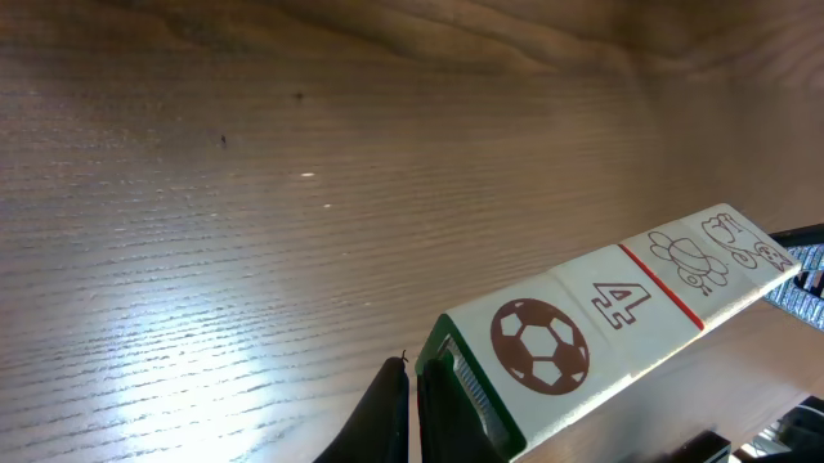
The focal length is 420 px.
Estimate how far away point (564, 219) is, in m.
0.29
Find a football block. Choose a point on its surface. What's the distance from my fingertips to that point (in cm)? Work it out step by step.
Where the fingertips would meet: pixel (411, 379), depth ≈ 9.5 cm
Football block: pixel (550, 342), depth ≈ 8.6 cm
Forward = object depth − fingertip depth = 8.6 − 9.5 = -0.9 cm
Right of the fingertips ≈ 2.9 cm
Down from the fingertips ≈ -1.1 cm
Total distance = √(forward² + right² + down²) = √((-0.9)² + 2.9² + (-1.1)²) = 3.2 cm
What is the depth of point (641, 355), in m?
0.09
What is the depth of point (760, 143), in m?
0.41
